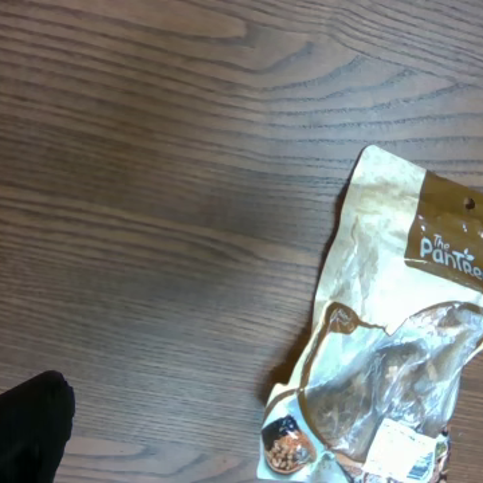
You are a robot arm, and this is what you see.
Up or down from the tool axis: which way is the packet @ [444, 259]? down
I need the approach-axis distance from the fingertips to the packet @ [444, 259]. 16.6 cm
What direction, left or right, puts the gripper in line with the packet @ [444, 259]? right
